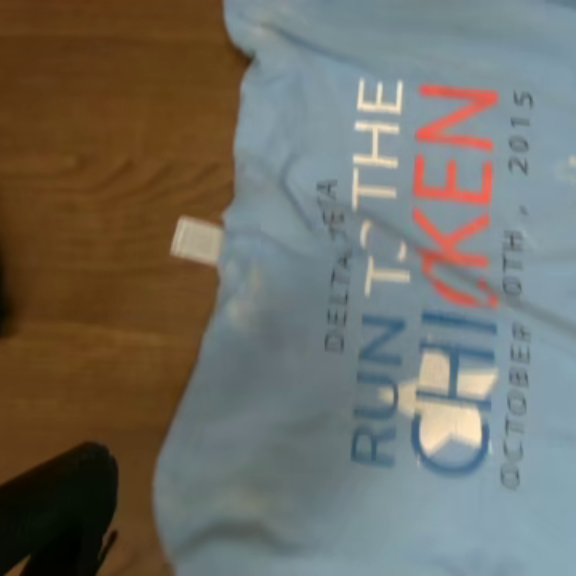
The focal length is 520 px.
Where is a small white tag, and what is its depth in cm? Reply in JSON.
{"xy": [197, 240], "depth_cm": 37.6}
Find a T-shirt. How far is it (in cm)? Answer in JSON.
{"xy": [546, 266], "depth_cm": 38.1}
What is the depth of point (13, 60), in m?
0.374
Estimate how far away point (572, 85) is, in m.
0.382
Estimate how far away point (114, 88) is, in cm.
37.6
